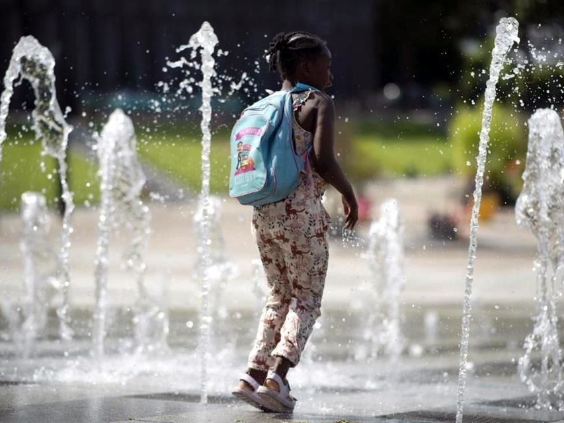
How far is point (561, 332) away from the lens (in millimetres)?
17057

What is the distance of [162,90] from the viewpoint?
1492cm

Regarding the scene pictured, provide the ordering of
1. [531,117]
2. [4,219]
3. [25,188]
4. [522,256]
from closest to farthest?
[531,117], [522,256], [4,219], [25,188]

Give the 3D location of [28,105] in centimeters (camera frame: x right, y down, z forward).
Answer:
(-239, -100, 2408)

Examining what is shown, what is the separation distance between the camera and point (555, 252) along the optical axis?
14058 millimetres

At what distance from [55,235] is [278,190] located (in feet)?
94.7

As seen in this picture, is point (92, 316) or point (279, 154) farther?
point (92, 316)

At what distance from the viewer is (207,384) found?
12329mm

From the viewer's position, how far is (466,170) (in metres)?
45.4

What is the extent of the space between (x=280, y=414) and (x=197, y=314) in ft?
32.9

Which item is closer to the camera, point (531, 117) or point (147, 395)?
point (147, 395)

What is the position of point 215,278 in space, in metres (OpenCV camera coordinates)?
(-0.56, 0.57, 21.56)

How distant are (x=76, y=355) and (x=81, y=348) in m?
0.61

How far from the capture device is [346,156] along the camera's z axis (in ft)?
150

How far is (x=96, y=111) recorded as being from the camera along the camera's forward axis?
34.2m

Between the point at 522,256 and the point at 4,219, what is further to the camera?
the point at 4,219

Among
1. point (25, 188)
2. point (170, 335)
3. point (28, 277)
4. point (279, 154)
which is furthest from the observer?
point (25, 188)

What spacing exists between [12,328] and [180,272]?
1247cm

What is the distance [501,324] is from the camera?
1856 cm

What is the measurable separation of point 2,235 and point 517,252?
7.80m

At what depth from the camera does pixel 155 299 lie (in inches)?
911

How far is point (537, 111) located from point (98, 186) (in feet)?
137

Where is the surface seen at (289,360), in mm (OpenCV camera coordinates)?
(27, 561, 9609)
